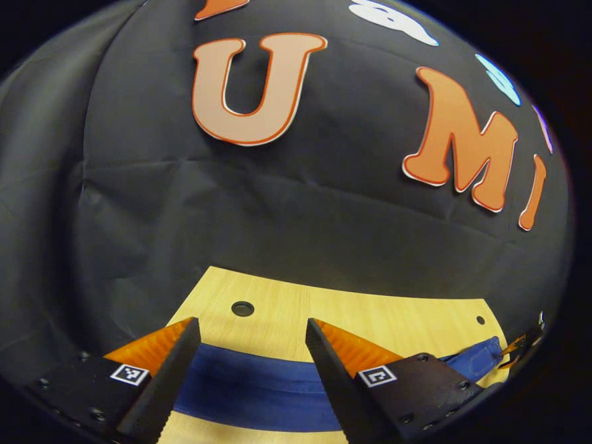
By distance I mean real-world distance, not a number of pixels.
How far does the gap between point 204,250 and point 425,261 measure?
610 mm

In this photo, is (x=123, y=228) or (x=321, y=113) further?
(x=123, y=228)

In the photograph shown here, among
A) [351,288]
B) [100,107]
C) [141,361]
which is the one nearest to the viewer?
[141,361]

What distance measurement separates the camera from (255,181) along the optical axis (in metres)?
0.411

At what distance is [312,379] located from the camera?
0.300 m

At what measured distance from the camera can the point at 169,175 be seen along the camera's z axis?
1.310 ft

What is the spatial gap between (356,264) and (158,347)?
50.9cm

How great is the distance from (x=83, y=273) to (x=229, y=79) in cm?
69.7

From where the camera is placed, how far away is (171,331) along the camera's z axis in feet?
0.335

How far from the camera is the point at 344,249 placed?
1.653 ft

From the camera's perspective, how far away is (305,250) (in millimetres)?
511

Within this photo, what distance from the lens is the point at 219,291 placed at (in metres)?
0.490

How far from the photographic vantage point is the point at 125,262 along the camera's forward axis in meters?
0.468

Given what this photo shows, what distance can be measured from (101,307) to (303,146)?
2.620 ft

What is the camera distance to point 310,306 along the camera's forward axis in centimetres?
52.2

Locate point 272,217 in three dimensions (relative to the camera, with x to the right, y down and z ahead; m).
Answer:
(-0.051, -0.011, 0.458)

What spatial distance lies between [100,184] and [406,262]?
85.3 centimetres

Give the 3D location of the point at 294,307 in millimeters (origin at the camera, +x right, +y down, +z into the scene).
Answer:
(3, 246, 504)

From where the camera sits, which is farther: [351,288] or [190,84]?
[351,288]

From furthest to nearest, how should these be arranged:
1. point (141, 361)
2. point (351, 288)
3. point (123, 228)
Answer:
point (351, 288)
point (123, 228)
point (141, 361)

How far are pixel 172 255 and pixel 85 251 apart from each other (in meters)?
0.285

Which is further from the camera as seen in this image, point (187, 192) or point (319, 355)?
point (187, 192)

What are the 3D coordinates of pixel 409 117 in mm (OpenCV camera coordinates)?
(227, -225, 321)
